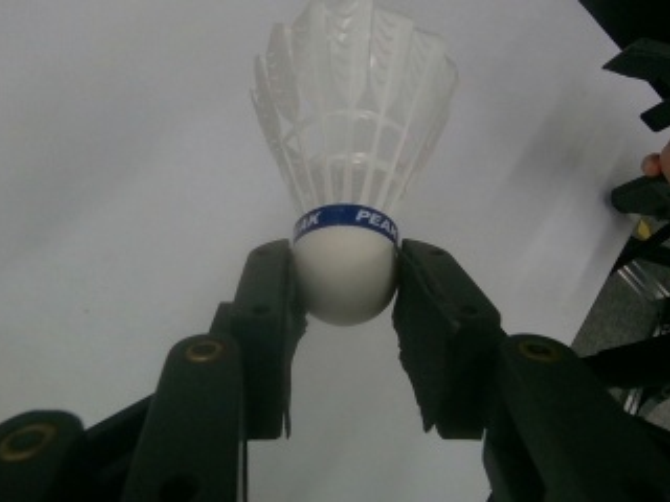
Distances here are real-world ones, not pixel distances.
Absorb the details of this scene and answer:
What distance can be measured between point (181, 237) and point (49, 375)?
9.4cm

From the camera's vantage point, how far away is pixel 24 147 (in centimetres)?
22.5

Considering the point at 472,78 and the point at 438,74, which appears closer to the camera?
the point at 438,74

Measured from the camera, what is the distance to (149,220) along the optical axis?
24.4 centimetres

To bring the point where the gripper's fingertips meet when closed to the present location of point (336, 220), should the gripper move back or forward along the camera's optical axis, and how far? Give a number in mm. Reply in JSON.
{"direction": "back", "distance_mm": 21}

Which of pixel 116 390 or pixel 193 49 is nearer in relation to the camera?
pixel 116 390

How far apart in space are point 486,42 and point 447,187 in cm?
14.3

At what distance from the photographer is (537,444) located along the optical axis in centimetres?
5.9

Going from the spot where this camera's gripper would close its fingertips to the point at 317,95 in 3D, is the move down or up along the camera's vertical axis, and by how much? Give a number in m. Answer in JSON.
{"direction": "up", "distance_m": 0.041}

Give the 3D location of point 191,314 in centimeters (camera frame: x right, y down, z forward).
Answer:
(-7.8, 3.5, 24.2)

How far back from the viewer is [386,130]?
0.096 metres

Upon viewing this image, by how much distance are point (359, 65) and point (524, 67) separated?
1.173 ft

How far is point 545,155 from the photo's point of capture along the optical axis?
384mm

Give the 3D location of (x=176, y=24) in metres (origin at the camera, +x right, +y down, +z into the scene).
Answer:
(-0.098, -0.141, 0.275)

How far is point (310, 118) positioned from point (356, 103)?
0.010m

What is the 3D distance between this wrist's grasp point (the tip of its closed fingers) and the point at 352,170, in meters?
0.031

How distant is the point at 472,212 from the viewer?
13.33 inches

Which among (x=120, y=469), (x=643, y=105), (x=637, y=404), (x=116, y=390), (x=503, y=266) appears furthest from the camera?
(x=637, y=404)

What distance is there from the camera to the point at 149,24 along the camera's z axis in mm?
267

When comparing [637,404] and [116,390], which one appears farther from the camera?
[637,404]

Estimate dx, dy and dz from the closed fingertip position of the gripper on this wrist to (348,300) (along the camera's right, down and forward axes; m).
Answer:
(0.001, 0.002, -0.021)

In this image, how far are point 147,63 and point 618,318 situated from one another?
4.940 feet

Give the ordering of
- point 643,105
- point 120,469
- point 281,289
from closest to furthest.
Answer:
point 120,469
point 281,289
point 643,105

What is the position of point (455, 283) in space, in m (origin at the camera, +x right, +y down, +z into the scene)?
(0.023, 0.006, 0.088)

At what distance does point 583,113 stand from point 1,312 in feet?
1.499

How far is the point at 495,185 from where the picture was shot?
1.161ft

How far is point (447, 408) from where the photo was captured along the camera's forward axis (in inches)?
3.14
